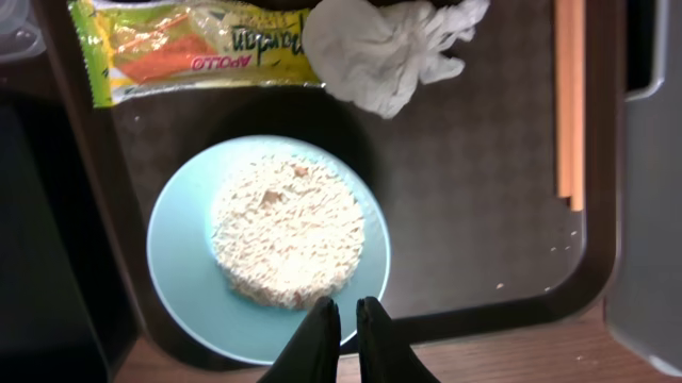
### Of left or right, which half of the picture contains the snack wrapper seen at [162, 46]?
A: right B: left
B

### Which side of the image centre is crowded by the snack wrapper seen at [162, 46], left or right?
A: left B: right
A

